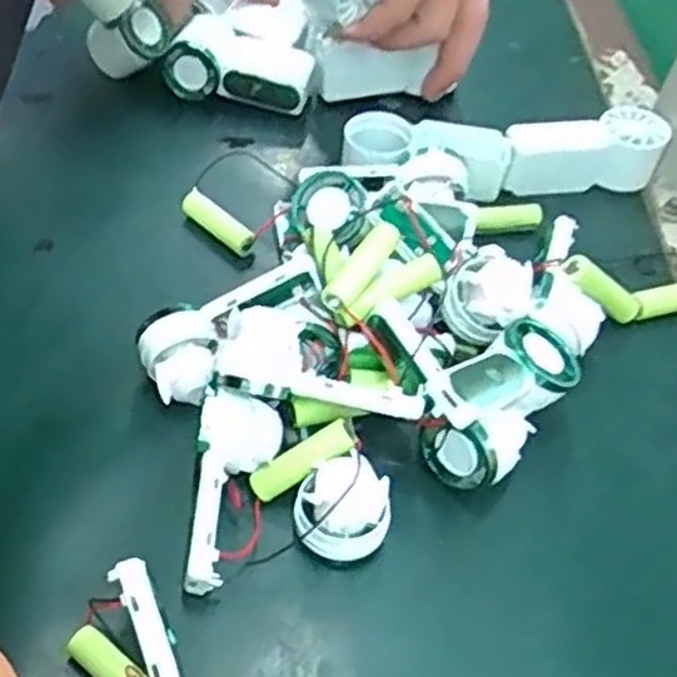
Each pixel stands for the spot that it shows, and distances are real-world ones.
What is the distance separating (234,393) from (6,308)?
0.549ft

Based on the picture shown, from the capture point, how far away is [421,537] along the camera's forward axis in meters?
0.385

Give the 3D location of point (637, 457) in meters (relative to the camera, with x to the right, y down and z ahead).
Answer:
(0.143, 0.059, 0.426)

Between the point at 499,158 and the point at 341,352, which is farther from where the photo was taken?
the point at 499,158

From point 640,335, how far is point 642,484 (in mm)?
98

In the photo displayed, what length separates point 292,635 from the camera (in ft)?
1.131

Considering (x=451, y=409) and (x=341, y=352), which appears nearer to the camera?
(x=451, y=409)

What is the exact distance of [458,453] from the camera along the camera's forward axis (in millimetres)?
388

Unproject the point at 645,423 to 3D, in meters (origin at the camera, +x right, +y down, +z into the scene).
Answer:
(0.151, 0.044, 0.442)

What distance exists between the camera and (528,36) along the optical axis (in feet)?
2.478

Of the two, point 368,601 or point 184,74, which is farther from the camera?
point 184,74

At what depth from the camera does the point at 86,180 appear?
0.586 metres

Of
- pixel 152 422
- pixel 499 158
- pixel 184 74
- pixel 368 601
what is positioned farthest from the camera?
pixel 184 74

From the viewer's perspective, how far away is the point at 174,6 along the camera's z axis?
1.940 feet

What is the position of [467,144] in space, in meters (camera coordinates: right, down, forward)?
(0.078, -0.118, 0.560)

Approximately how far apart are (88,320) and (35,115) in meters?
0.207

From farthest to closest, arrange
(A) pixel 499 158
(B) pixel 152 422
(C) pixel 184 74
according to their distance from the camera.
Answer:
(C) pixel 184 74, (A) pixel 499 158, (B) pixel 152 422

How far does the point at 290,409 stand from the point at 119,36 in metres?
0.327

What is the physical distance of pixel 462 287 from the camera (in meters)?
0.432

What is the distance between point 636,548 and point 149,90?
43.3cm

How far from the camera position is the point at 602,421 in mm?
432

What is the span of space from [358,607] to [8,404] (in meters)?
0.195

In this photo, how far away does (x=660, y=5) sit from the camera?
974 mm
